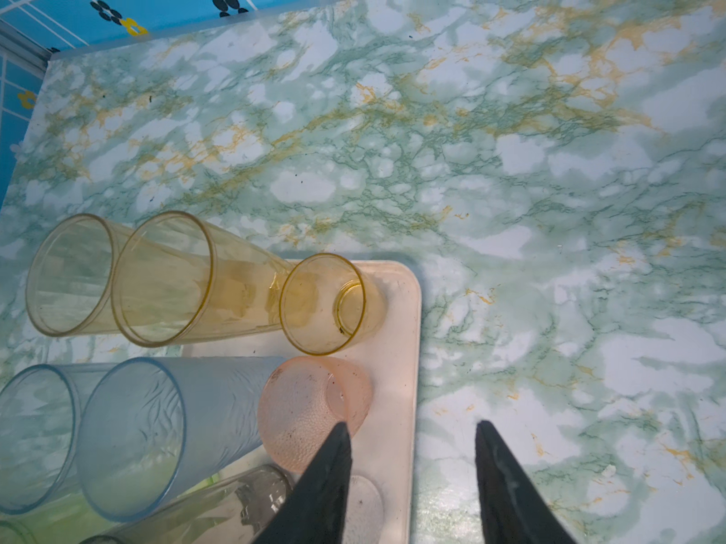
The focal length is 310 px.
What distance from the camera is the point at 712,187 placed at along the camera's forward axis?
0.686 ft

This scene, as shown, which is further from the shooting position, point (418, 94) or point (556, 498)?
point (418, 94)

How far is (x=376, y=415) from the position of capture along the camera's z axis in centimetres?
28.7

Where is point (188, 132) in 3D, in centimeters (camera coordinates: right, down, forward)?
(-23.5, -18.2, 46.1)

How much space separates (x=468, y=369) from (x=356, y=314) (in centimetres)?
11.6

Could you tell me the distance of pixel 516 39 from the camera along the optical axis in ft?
0.98

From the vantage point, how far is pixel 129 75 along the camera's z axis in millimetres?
535

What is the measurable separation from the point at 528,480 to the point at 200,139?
506mm

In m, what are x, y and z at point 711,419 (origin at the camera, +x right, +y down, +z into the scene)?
(0.258, 0.104, 0.190)

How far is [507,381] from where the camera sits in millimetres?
250

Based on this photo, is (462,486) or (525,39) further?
(525,39)

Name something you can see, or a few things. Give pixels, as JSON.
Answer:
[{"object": "pink tumbler", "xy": [310, 410]}]

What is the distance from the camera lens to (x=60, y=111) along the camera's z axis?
58.3cm

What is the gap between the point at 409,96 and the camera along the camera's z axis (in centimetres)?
33.6

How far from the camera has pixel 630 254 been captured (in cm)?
22.7

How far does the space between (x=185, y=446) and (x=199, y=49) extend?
516 millimetres

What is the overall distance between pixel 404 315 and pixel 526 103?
0.770 ft

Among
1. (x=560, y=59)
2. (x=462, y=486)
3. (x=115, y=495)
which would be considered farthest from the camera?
(x=560, y=59)
